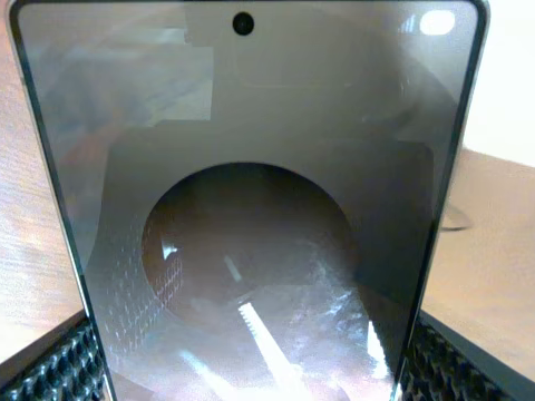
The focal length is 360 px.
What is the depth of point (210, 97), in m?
0.06
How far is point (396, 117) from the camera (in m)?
0.07
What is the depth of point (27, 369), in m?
0.07
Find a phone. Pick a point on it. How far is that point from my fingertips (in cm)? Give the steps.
Where the fingertips would meet: pixel (254, 329), depth ≈ 9.5 cm
Phone: pixel (249, 121), depth ≈ 6.6 cm
Ahead = object depth - fingertip depth = 6.6 - 9.5 = -2.9 cm
Right of the fingertips ≈ -0.1 cm
Down from the fingertips ≈ -4.8 cm
Straight-line distance = √(ahead² + right² + down²) = √((-2.9)² + (-0.1)² + (-4.8)²) = 5.6 cm
